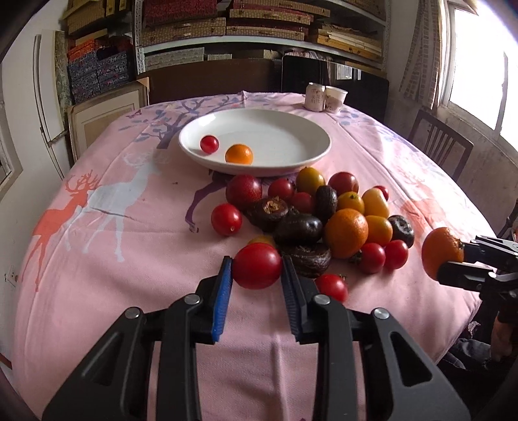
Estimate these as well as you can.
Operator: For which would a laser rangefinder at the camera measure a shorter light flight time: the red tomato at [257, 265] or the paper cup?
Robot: the red tomato
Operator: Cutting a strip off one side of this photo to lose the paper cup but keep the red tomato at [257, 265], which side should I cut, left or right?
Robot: right
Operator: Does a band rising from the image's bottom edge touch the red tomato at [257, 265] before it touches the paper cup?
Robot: yes
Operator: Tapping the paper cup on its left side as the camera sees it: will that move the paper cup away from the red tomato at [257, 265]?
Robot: yes
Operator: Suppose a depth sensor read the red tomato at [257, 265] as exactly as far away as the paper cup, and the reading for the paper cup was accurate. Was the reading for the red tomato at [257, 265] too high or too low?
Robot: too high
